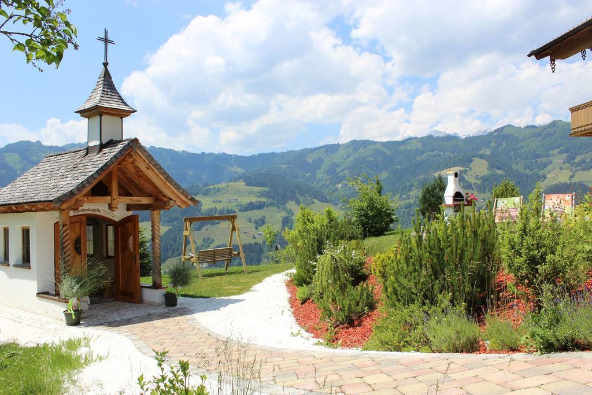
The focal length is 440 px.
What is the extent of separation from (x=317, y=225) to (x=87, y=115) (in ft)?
22.0

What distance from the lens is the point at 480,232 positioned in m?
6.48

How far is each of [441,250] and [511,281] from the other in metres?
1.05

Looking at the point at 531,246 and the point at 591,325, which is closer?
the point at 591,325

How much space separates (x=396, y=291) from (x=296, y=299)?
4.49 m

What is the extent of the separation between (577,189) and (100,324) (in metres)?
11.2

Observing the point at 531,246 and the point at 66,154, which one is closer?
the point at 531,246

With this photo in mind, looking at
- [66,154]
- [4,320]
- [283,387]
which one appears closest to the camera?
[283,387]

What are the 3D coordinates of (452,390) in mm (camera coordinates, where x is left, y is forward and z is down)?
(-1272, 3555, 1565)

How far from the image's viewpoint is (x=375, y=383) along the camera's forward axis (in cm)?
400

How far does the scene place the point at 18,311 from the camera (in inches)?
424

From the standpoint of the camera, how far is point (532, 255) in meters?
5.71

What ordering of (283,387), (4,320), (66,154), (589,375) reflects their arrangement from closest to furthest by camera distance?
(589,375)
(283,387)
(4,320)
(66,154)

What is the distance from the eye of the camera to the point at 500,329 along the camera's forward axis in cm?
500

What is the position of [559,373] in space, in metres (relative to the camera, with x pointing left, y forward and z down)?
(-2.19, 3.64, 1.46)

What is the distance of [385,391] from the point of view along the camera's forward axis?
3.74m

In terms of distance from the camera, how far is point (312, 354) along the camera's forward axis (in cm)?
588

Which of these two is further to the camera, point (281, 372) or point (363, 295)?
point (363, 295)

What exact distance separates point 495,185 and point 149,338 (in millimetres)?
19147

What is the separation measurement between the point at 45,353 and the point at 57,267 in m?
4.39

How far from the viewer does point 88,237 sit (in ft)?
41.8

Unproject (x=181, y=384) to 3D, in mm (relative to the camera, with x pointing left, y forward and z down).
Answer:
(806, 3096, 1322)

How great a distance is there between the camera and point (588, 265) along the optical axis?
5.92m
